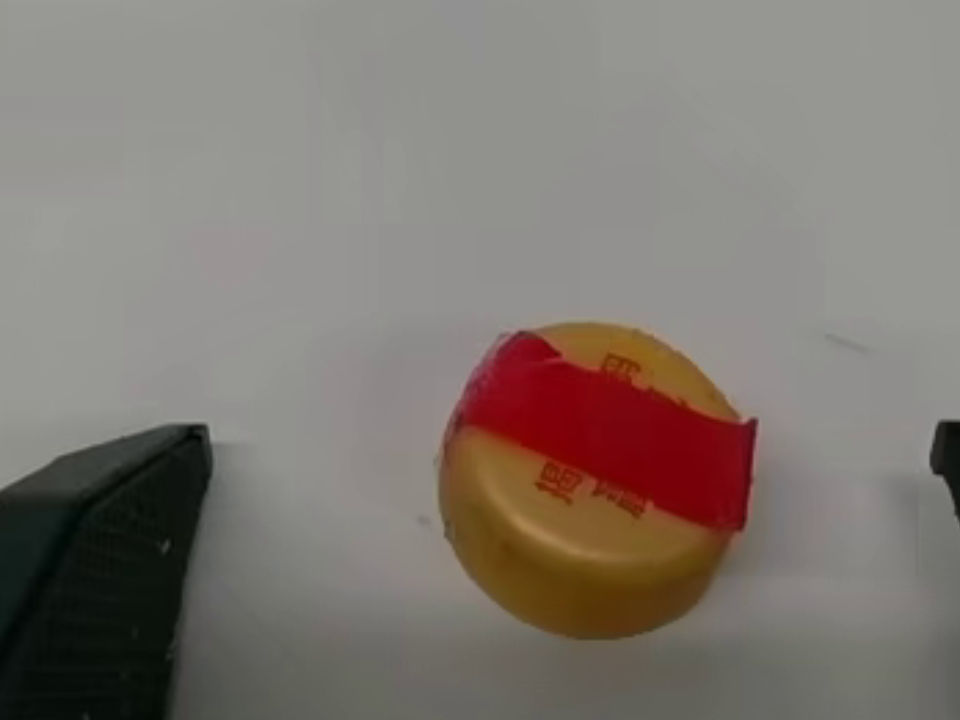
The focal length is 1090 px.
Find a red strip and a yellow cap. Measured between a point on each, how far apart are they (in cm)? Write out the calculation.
Red strip: pixel (638, 440), depth ≈ 9.4 cm
Yellow cap: pixel (577, 555), depth ≈ 8.9 cm
Gap in the image plane ≈ 1.1 cm
Depth gap = 9.4 - 8.9 = 0.5 cm
Total distance = √(gap in the image plane² + depth gap²) = √(1.1² + 0.5²) = 1.2 cm
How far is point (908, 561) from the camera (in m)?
0.106
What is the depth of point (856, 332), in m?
0.121
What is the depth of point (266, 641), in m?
0.096
